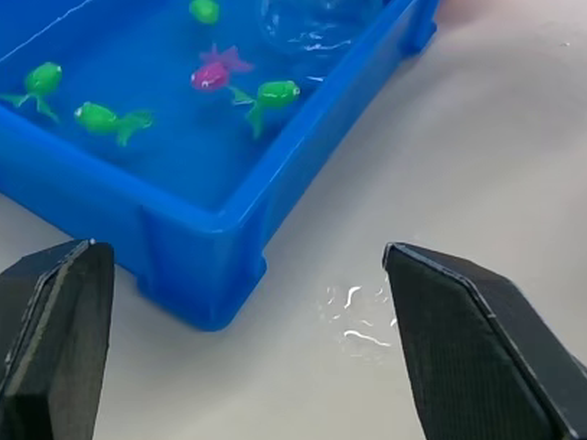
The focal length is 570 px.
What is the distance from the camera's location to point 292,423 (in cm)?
19.4

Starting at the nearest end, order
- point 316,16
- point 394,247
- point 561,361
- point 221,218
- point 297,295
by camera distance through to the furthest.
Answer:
point 561,361 < point 394,247 < point 221,218 < point 297,295 < point 316,16

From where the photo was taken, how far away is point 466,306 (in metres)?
0.07

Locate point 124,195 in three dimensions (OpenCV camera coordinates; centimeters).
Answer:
(-5.3, -0.8, 17.3)

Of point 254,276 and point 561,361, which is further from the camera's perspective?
point 254,276

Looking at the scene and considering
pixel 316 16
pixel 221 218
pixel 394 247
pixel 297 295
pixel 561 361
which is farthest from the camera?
pixel 316 16

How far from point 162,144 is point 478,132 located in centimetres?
16.7

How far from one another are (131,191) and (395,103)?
0.18m

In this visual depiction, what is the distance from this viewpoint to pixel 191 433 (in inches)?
7.32

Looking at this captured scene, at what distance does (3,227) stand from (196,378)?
0.11 metres

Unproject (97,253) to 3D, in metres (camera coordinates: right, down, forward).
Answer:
(-0.029, 0.005, 0.082)

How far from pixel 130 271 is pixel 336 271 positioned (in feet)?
0.28

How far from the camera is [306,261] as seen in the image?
240 millimetres

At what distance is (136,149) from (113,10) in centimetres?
9.7

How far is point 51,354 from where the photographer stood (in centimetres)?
5.9

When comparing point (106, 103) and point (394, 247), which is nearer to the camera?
point (394, 247)

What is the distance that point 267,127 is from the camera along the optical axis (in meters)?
0.27

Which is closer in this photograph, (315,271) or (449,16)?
(315,271)

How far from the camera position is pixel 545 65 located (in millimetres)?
360

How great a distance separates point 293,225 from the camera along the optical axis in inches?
9.83

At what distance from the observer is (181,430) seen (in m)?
0.19

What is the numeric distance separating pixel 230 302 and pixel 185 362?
2.7 centimetres

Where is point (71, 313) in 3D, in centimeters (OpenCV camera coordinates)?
(-2.7, 1.1, 6.6)
